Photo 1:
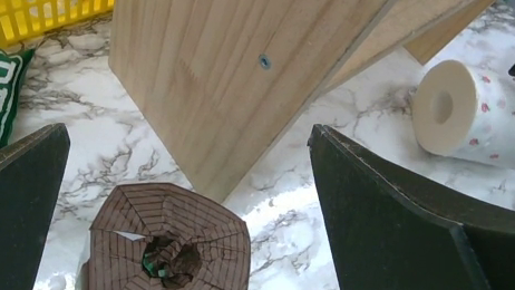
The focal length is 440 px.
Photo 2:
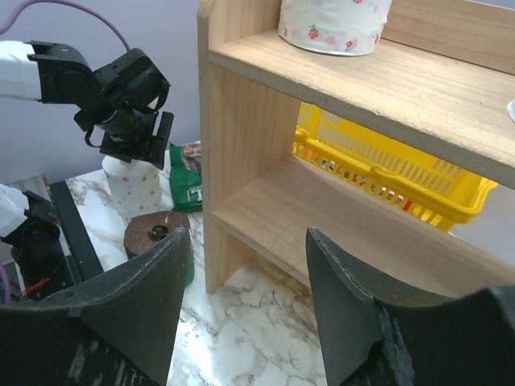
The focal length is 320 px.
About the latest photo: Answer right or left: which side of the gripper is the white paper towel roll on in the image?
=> Right
